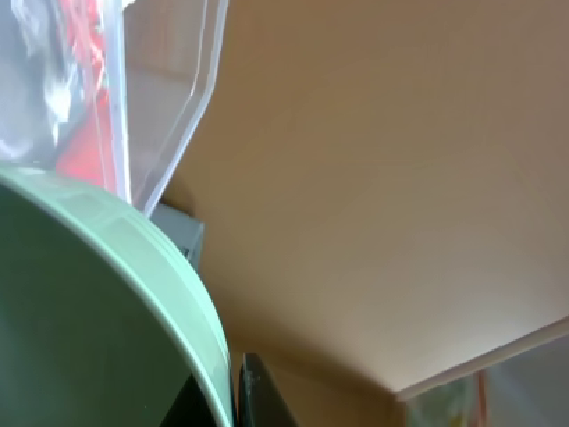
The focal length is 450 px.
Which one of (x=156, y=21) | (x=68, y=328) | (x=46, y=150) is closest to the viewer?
(x=68, y=328)

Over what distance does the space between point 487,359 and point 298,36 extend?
0.768 metres

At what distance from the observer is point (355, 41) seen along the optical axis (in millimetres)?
515

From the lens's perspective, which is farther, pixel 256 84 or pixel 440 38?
pixel 256 84

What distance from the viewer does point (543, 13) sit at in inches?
17.90

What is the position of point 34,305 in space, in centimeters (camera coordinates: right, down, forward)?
(-6.8, 2.5, 11.6)

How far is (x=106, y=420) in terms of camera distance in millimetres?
121

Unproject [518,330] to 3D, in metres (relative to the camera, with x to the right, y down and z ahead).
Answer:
(0.424, 0.214, 0.872)

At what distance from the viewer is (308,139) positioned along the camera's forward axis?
63.6cm

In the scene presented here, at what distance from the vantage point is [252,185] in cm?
73.5

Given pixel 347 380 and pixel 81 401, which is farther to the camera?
pixel 347 380

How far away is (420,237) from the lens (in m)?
0.734

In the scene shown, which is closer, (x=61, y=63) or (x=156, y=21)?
(x=61, y=63)

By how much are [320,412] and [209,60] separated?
101.6 centimetres

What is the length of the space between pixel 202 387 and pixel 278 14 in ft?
1.662

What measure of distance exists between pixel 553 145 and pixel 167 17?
459mm

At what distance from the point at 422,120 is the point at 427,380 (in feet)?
2.496

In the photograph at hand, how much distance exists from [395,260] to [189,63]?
0.534 meters

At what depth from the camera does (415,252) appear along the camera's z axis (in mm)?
765

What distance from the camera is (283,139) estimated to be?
64.6cm

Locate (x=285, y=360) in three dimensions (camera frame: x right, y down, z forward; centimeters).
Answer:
(0.0, 40.5, 124.5)

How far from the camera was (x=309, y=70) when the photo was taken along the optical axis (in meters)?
0.554

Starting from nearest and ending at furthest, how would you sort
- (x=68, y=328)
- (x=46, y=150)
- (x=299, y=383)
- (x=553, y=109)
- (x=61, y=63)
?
(x=68, y=328), (x=61, y=63), (x=46, y=150), (x=553, y=109), (x=299, y=383)
